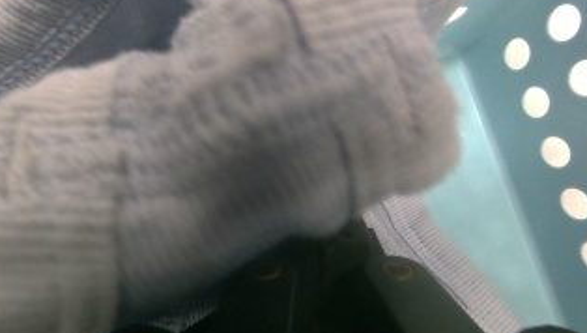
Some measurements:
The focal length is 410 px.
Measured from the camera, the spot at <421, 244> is 4.1 in away.
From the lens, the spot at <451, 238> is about 4.7 in away.
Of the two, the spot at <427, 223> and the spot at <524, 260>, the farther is the spot at <524, 260>.
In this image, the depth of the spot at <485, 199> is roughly 5.2 in.
